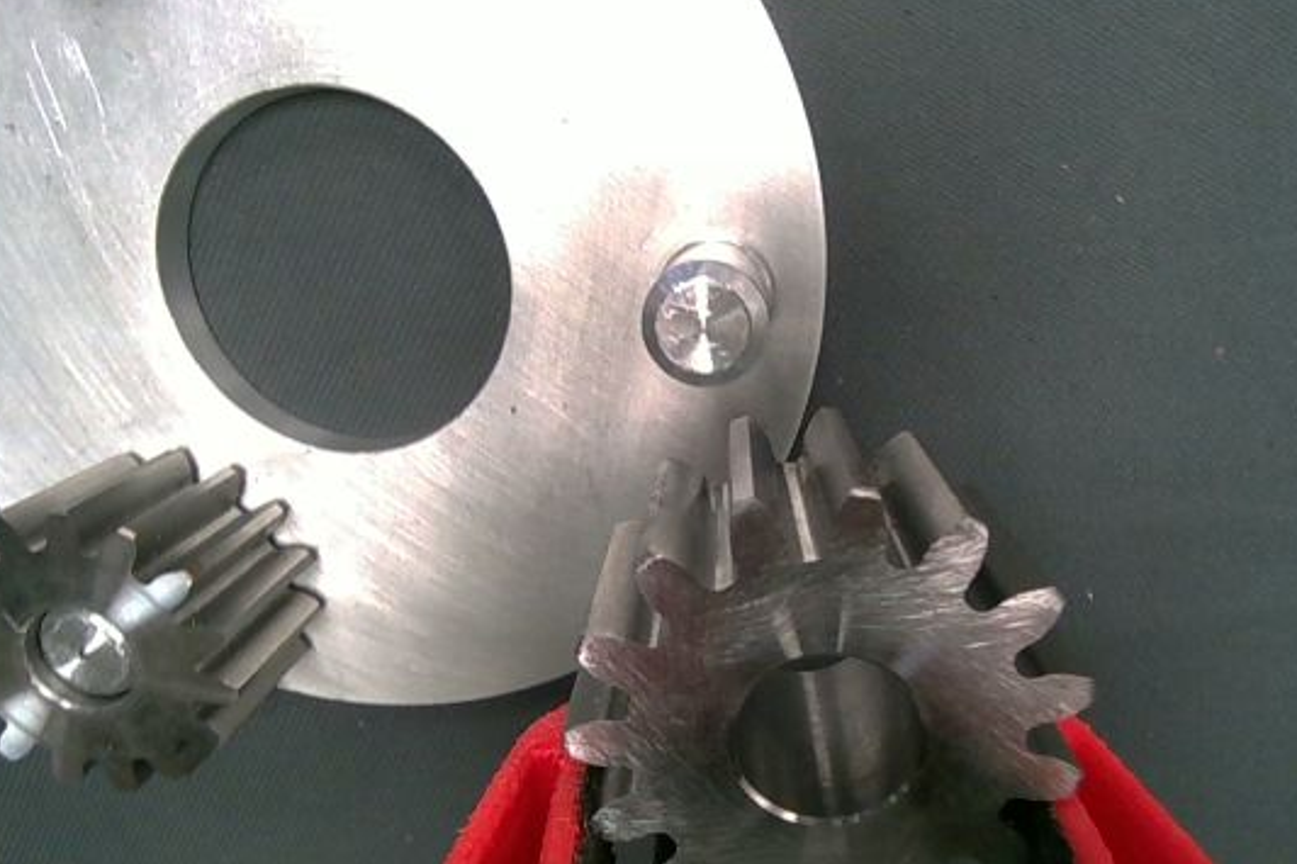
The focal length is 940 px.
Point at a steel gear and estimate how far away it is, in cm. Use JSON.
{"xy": [799, 707], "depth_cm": 7.9}
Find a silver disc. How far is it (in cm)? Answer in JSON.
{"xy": [585, 40], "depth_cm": 12.0}
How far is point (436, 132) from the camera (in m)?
0.125
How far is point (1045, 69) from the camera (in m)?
0.126
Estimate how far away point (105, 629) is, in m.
0.120
